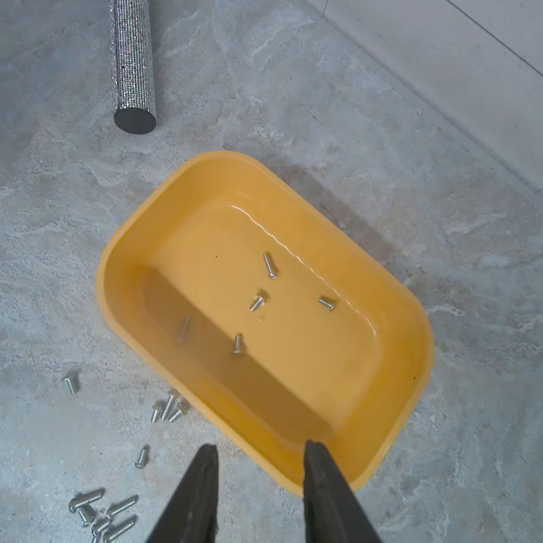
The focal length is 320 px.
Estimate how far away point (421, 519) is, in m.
0.281
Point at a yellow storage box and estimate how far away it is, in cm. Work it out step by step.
Pixel: (115, 269)
Edges: (141, 205), (398, 434)
Size in pixels = √((398 - 141)² + (434 - 205)²) = 344 px
Physical size ≈ 24.8 cm
Distance from the camera = focal length · physical size / size in pixels = 320 · 24.8 / 344 = 23.1 cm
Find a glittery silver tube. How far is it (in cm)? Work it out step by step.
Pixel: (128, 46)
Edges: (111, 54), (152, 52)
Size in pixels = √((152 - 111)² + (54 - 52)²) = 41 px
Physical size ≈ 3.7 cm
Distance from the camera = focal length · physical size / size in pixels = 320 · 3.7 / 41 = 28.9 cm
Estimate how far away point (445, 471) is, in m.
0.292
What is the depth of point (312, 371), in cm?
29.5
